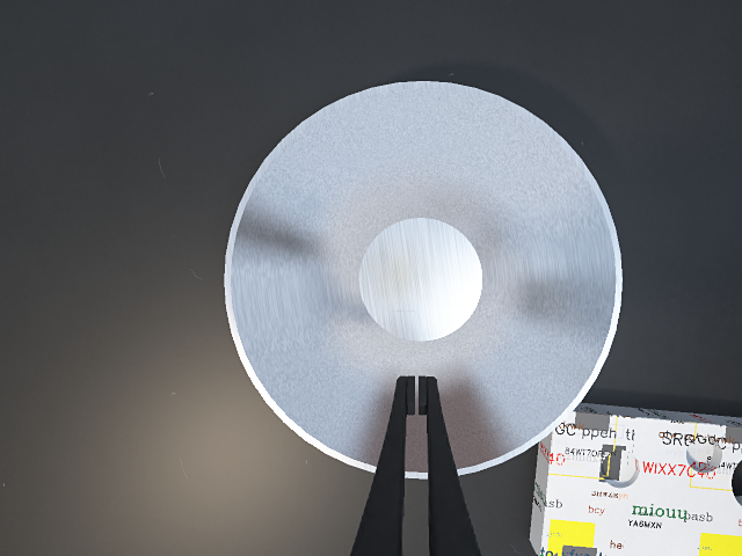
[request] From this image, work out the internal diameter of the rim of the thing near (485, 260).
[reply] 18.8cm
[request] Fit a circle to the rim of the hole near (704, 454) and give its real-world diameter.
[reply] 2.0cm
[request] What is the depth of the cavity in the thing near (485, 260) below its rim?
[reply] 5.6cm
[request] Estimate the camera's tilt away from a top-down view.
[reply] 3 deg
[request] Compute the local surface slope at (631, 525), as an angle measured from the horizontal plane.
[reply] 0 deg
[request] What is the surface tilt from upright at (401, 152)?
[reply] 46 deg
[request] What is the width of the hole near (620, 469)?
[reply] 2.1cm
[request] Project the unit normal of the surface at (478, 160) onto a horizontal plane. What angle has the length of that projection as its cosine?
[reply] 46 deg
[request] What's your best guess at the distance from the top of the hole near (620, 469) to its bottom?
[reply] 0.5cm
